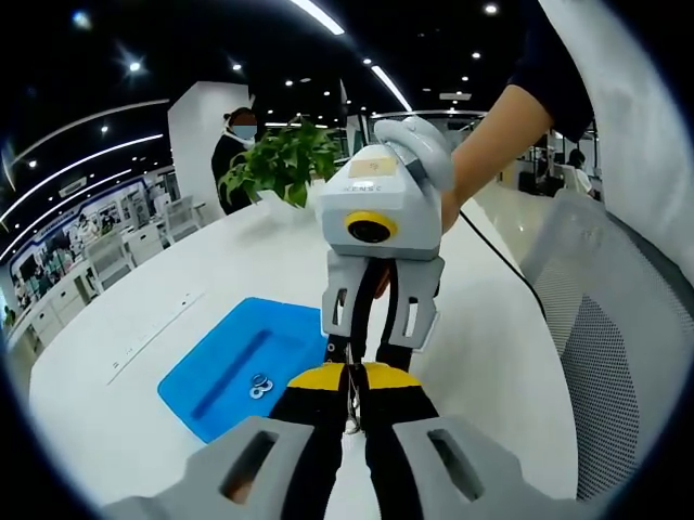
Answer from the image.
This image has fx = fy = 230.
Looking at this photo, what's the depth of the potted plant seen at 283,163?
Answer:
59 cm
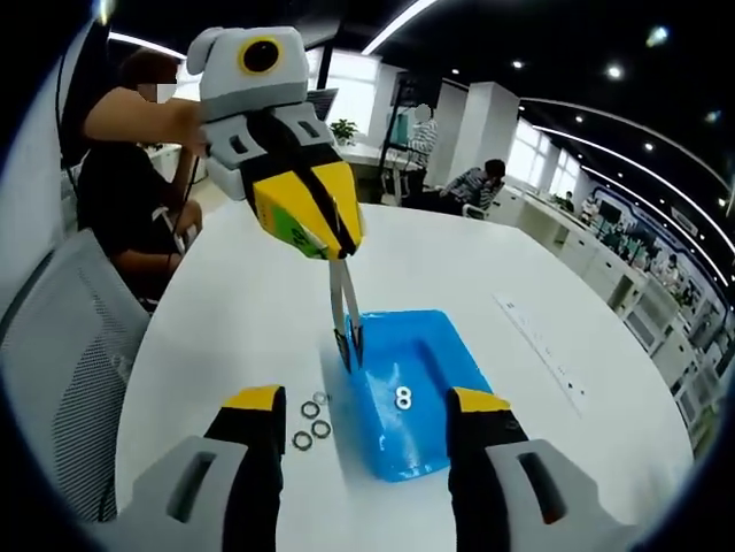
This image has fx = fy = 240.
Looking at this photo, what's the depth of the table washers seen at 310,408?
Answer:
21 cm
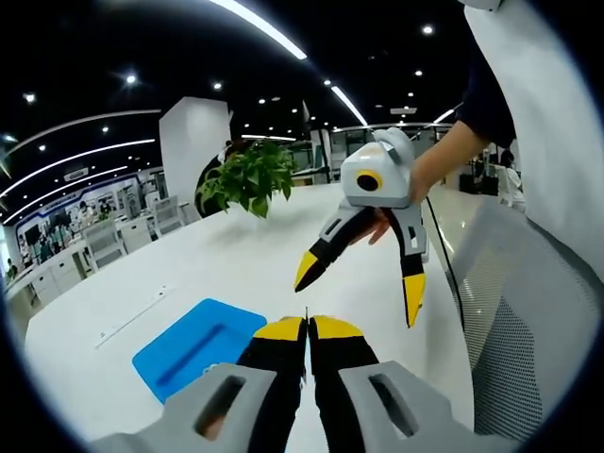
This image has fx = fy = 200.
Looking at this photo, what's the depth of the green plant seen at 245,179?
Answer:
64 cm
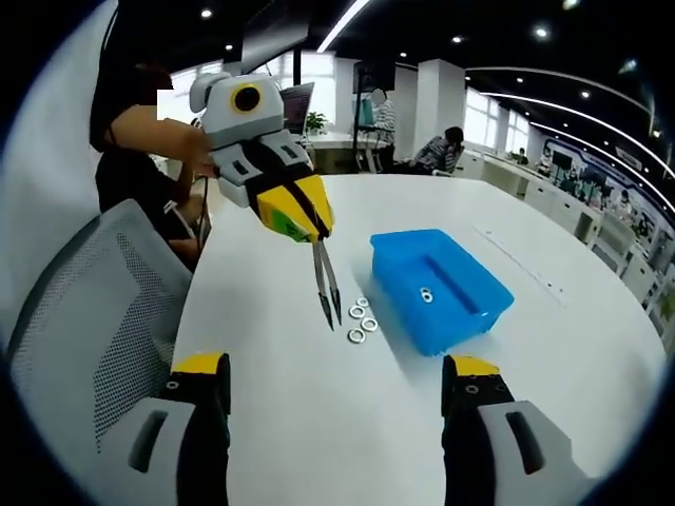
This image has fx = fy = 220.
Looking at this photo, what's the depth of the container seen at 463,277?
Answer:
27 cm
